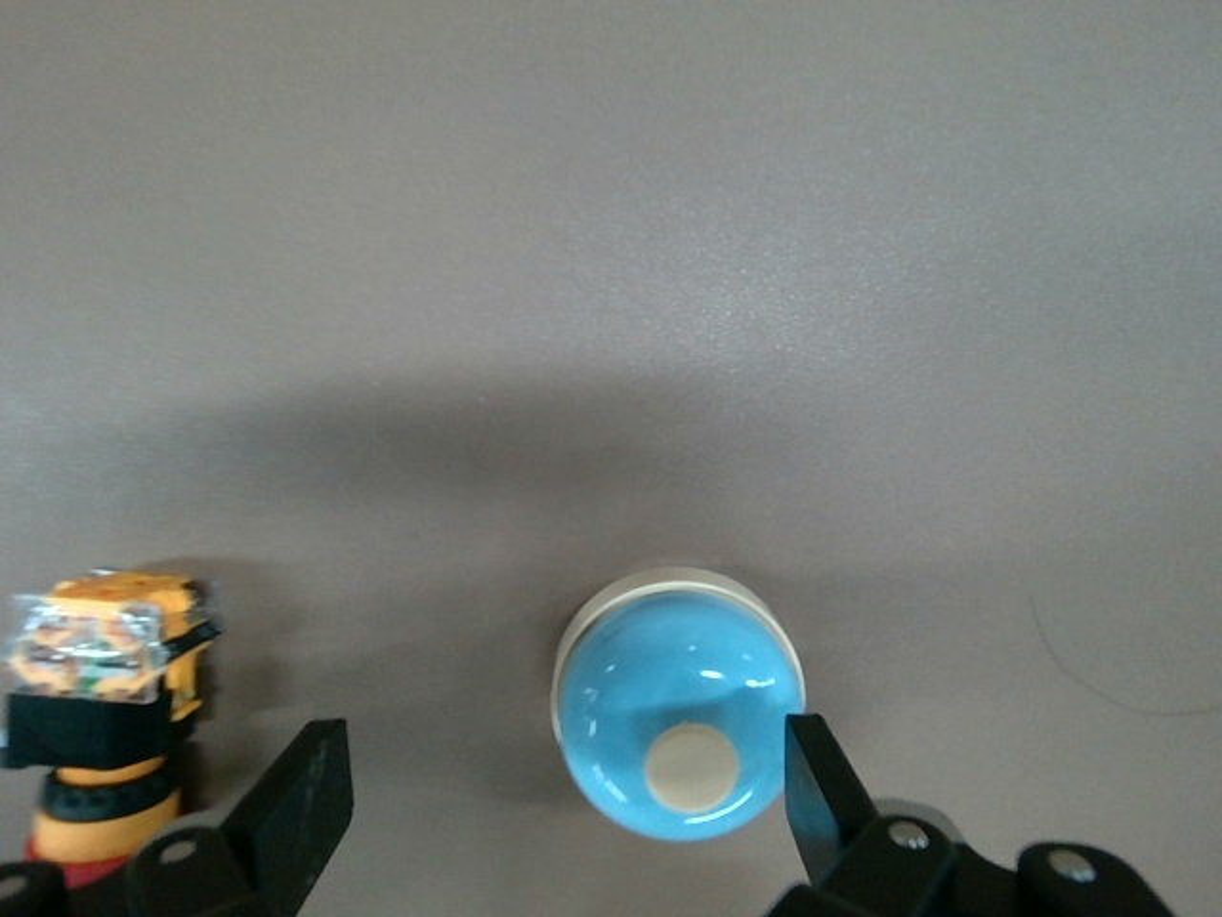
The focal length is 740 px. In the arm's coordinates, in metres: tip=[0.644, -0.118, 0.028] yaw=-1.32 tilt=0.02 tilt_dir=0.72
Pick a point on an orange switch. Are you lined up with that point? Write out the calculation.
Orange switch: pixel (107, 700)
Going straight down, the gripper lands at: (567, 723)
Gap right in the image ≈ -0.107 m
Gap up in the image ≈ 0.006 m
Image right, in the arm's axes = (cos(yaw), sin(yaw)) = (cos(-1.32), sin(-1.32)) = (0.248, -0.969)
Image up, in the arm's axes = (-sin(yaw), cos(yaw)) = (0.969, 0.248)
Move = gap right × image right + gap up × image up = -0.107 × (0.248, -0.969) + 0.006 × (0.969, 0.248) = (-0.021, 0.105) m
Goal = tip + move = (0.644, -0.118) + (-0.021, 0.105) = (0.623, -0.013) m
Distance to move = √((-0.021)² + 0.105²) = 0.107 m
Lined up (within 0.02 m)? 0.107 ≥ 0.02, so no
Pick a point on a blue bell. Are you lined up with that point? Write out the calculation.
Blue bell: pixel (680, 728)
Going straight down, the gripper lands at: (567, 723)
Gap right in the image ≈ 0.024 m
Gap up in the image ≈ 0.002 m
Image right, in the arm's axes = (cos(yaw), sin(yaw)) = (cos(-1.32), sin(-1.32)) = (0.248, -0.969)
Image up, in the arm's axes = (-sin(yaw), cos(yaw)) = (0.969, 0.248)
Move = gap right × image right + gap up × image up = 0.024 × (0.248, -0.969) + 0.002 × (0.969, 0.248) = (0.008, -0.023) m
Goal = tip + move = (0.644, -0.118) + (0.008, -0.023) = (0.652, -0.141) m
Distance to move = √(0.008² + (-0.023)²) = 0.024 m
Lined up (within 0.02 m)? 0.024 ≥ 0.02, so no
